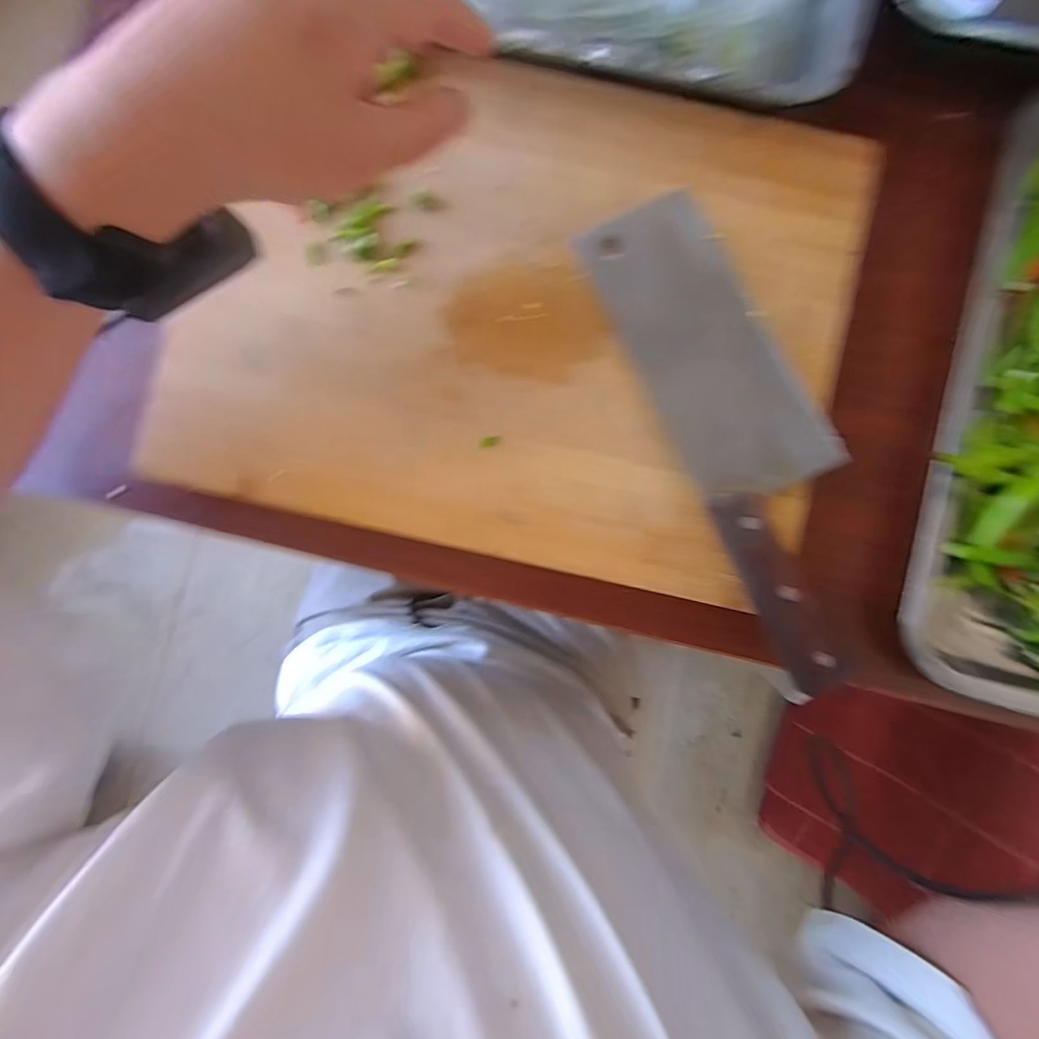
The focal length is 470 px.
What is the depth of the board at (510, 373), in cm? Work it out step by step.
Endpoints: (240, 213), (840, 345)
Physical size ≈ 36.8 cm
Size in pixels = √((840 - 240)² + (345 - 213)²) = 614 px
Distance from the camera = focal length · physical size / size in pixels = 470 · 36.8 / 614 = 28.2 cm
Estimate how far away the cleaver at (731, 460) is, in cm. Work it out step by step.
Endpoints: (612, 220), (839, 678)
Physical size ≈ 29.4 cm
Size in pixels = √((839 - 612)² + (678 - 220)²) = 511 px
Distance from the camera = focal length · physical size / size in pixels = 470 · 29.4 / 511 = 27.0 cm
